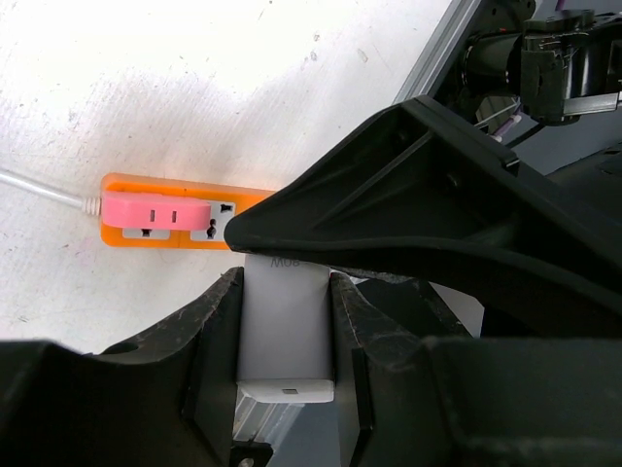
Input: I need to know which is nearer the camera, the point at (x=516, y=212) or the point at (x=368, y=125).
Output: The point at (x=516, y=212)
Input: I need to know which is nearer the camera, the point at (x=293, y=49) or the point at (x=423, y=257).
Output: The point at (x=423, y=257)
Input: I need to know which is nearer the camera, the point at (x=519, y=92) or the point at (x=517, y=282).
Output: The point at (x=517, y=282)
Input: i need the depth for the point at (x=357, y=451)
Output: Around 79 mm
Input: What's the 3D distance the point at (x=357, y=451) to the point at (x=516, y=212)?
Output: Around 68 mm
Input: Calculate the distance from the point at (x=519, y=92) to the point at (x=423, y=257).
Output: Around 353 mm
